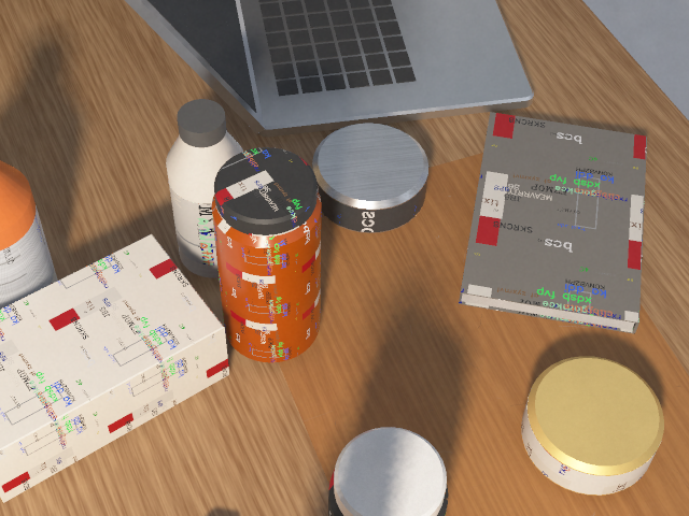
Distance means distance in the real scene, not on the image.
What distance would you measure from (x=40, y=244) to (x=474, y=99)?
0.36 metres

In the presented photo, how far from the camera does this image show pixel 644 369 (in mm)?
765

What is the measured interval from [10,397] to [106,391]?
0.06 meters

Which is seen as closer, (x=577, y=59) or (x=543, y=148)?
(x=543, y=148)

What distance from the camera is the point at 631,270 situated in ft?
2.62

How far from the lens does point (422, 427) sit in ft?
2.41

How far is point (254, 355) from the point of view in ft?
2.46

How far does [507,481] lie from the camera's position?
712 mm

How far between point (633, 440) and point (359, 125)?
31.1 cm

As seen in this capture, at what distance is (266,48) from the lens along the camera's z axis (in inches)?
36.76

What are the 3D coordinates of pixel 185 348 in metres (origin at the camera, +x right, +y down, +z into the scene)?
(-0.097, 0.056, 0.701)

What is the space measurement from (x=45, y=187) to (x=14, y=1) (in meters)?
0.22

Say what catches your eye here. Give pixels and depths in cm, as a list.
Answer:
- can (592,425): 69.8 cm
- box (78,364): 69.1 cm
- jar (268,253): 66.2 cm

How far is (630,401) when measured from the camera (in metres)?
0.71

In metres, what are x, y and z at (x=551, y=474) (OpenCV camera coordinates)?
(0.128, 0.134, 0.703)

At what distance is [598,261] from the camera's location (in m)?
0.80

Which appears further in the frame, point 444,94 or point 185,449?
point 444,94

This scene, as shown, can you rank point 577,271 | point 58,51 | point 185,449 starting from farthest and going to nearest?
1. point 58,51
2. point 577,271
3. point 185,449
